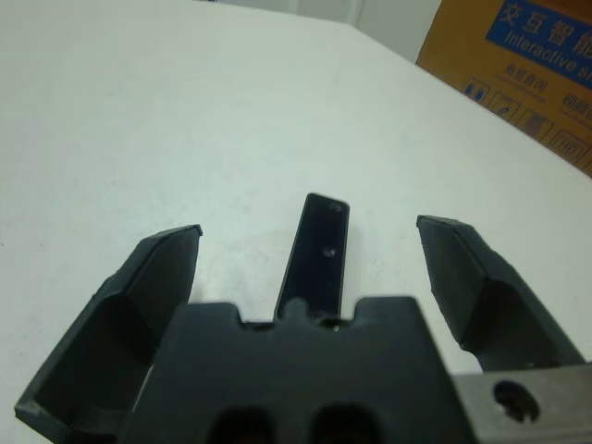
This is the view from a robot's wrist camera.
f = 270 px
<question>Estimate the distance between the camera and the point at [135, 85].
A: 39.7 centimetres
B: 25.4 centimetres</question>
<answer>B</answer>
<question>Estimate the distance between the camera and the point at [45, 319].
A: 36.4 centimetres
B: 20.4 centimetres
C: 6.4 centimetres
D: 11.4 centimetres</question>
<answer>D</answer>
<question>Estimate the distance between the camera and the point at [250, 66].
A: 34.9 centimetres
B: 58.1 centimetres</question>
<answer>A</answer>
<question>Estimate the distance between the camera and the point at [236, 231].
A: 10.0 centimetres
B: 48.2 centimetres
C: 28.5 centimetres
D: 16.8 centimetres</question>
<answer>D</answer>
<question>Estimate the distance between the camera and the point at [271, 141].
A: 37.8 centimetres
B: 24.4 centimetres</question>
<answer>B</answer>
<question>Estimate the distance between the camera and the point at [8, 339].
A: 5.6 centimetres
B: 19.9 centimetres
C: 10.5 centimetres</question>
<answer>C</answer>
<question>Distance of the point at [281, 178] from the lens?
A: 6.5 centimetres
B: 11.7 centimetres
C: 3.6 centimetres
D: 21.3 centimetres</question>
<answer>D</answer>
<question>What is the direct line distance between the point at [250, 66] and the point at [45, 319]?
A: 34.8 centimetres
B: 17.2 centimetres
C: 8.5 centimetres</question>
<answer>A</answer>
